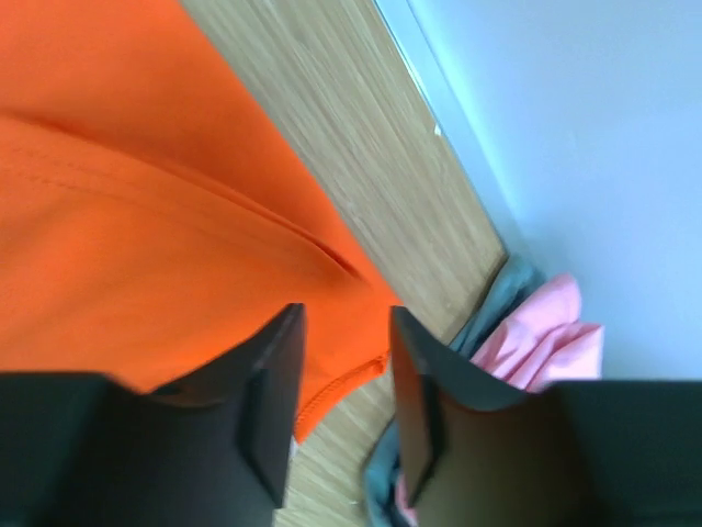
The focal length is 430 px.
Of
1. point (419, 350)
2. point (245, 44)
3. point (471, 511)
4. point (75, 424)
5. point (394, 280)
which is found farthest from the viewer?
point (394, 280)

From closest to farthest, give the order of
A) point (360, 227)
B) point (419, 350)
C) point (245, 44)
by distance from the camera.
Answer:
point (419, 350) < point (245, 44) < point (360, 227)

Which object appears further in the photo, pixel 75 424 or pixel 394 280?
pixel 394 280

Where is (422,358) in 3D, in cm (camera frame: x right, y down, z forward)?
(1.6, 2.1, 9.6)

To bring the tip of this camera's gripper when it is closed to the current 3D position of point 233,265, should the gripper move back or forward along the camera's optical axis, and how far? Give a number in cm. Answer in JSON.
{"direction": "forward", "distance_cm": 6.5}

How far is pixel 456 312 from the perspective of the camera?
318mm

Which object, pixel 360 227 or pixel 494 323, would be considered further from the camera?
pixel 494 323

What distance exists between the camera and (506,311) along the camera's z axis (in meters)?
0.319

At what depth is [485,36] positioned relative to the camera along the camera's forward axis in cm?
25.0

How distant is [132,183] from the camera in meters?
0.184

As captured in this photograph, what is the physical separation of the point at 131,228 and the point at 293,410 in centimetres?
11.7

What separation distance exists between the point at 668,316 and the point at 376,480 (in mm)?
249

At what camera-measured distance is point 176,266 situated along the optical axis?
0.658ft

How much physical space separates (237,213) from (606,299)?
312 mm

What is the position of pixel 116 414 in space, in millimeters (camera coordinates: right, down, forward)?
(-22, 14, 40)

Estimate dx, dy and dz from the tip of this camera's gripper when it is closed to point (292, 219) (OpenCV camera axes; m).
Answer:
(-0.029, -0.041, 0.076)

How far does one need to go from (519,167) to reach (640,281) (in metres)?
0.124

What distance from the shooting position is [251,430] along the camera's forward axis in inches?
3.02

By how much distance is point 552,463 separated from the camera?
0.037 m

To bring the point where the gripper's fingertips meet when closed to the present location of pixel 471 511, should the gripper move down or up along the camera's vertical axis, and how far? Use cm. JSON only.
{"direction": "down", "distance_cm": 1.7}

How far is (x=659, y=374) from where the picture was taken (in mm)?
386

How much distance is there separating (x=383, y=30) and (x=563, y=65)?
4.01 inches

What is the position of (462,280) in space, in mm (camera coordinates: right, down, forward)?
(81, 13, 316)

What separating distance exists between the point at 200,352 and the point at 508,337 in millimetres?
196

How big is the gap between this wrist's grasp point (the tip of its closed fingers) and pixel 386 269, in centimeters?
13.0

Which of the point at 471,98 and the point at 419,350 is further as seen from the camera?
the point at 471,98

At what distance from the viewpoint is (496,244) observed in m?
0.331
